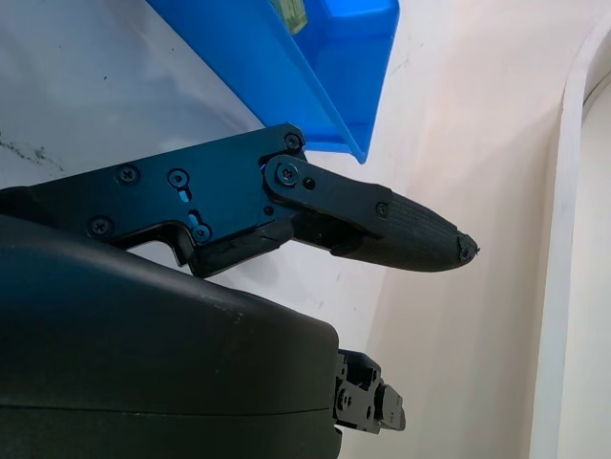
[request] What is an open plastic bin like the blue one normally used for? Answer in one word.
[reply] Storage
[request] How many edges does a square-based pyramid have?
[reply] Eight edges
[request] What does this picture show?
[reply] A black robotic gripper is seen over a pale surface, with a bright blue plastic bin at the top and a white raised edge on the right.
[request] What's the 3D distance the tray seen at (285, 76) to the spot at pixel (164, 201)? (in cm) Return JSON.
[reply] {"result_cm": 17.0}
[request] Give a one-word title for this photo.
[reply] Gripper
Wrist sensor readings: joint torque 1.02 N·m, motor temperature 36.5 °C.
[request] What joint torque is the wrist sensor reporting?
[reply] The wrist sensor reports a joint torque of 1.02 N·m.
